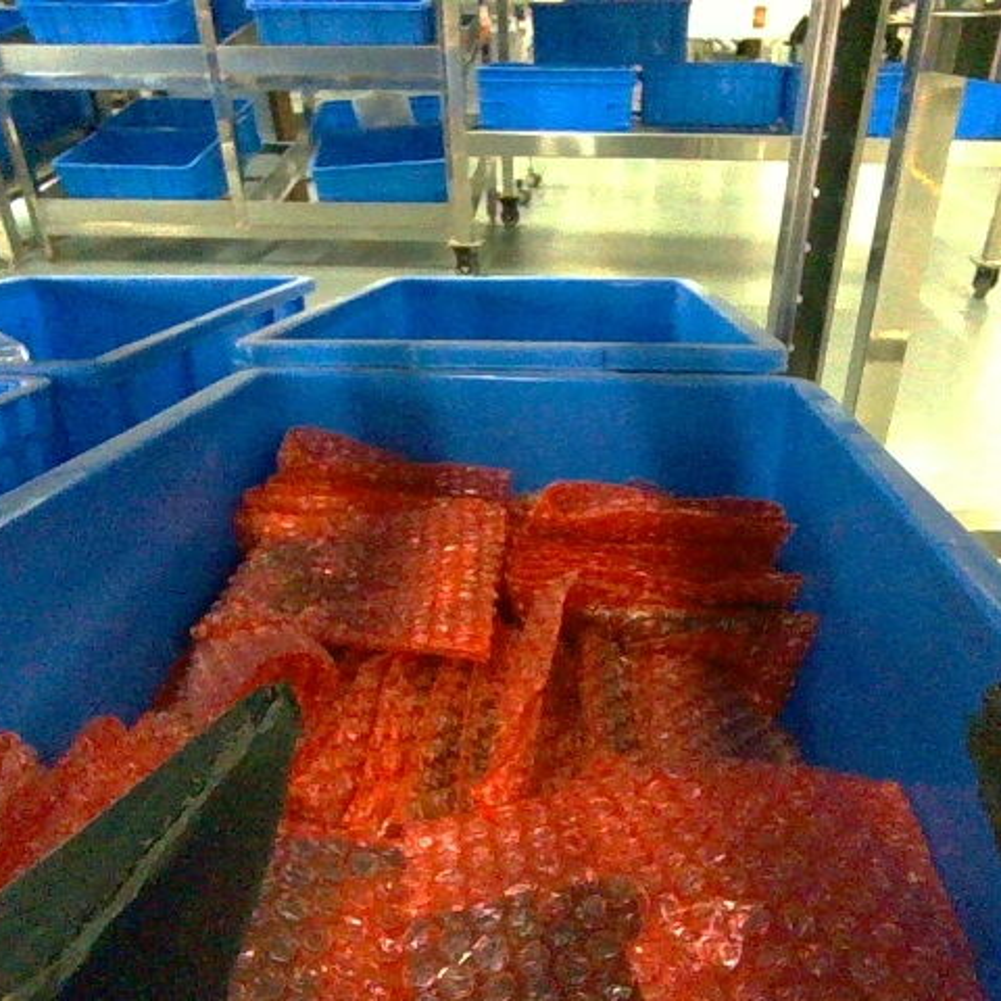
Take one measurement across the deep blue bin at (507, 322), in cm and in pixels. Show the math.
Real size ≈ 35.0 cm
Opposite edges: (287, 320), (756, 326)
Apparent size = sqrt((756 - 287)^2 + (326 - 320)^2) = 469 px
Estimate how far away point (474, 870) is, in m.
0.244
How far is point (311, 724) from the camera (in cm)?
30.8
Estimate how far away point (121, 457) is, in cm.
36.0
